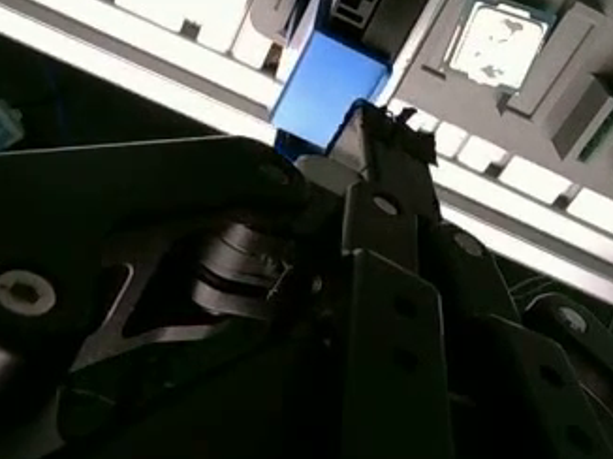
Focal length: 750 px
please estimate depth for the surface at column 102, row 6 Around 32.8 centimeters.
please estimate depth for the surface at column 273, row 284 Around 11.5 centimeters.
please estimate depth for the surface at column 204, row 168 Around 10.8 centimeters.
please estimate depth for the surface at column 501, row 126 Around 34.0 centimeters.
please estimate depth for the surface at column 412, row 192 Around 13.8 centimeters.
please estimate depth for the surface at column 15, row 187 Around 8.6 centimeters.
